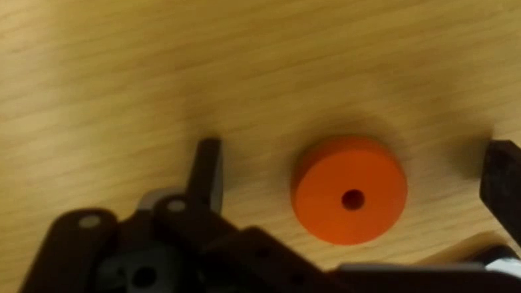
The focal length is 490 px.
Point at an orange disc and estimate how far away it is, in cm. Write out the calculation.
Location: (350, 185)
Endpoints: (291, 190), (406, 190)
Span in pixels = 406 - 291 = 115 px
Physical span: about 3.6 cm
Distance from the camera = focal length * physical span / span in pixels = 490 * 3.6 / 115 = 15.3 cm
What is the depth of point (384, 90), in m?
0.15
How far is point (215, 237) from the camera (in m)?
0.10
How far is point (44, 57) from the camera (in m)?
0.14
